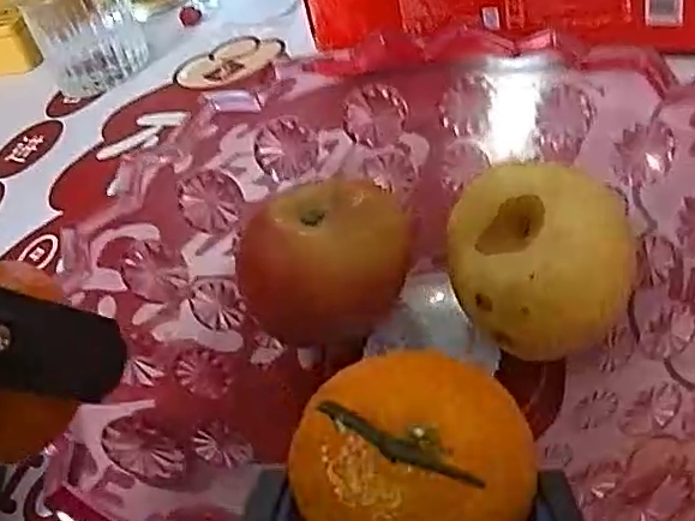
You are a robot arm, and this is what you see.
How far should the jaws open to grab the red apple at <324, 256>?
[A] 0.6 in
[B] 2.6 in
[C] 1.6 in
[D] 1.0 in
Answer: B
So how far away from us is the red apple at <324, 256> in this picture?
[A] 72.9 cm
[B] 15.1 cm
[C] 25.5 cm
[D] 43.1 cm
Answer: C
